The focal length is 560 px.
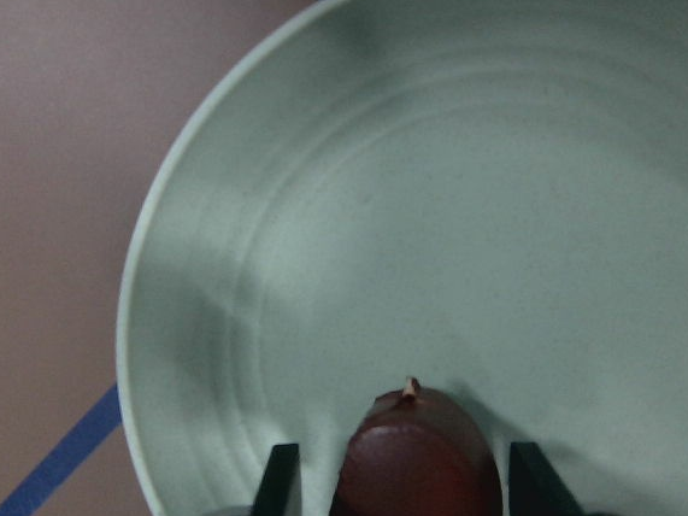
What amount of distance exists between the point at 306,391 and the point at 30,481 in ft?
0.320

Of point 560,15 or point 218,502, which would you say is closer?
point 560,15

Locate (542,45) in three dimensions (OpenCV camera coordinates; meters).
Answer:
(0.050, -0.053, 0.138)

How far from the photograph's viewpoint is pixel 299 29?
0.131m

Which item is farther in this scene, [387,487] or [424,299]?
[424,299]

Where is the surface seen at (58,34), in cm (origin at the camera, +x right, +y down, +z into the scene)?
(-8.4, -6.6, 16.8)

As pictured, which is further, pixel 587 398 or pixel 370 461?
pixel 587 398

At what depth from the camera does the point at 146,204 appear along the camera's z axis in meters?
0.140

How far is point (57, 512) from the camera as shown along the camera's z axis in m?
0.179

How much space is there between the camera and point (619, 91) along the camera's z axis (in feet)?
0.455

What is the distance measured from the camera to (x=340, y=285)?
6.19 inches

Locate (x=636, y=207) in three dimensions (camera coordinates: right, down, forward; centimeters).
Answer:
(7.7, -1.3, 14.4)

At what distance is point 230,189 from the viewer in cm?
14.9

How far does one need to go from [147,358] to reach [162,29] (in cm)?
9.4

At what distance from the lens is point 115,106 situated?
0.167 m

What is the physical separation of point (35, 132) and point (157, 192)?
2.40 inches

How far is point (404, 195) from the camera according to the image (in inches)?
6.01

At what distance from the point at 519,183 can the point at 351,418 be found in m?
0.081

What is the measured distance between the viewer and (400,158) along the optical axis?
15.2cm

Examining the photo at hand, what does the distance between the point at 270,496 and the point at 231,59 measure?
0.117 m

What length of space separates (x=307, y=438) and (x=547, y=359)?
2.81 inches
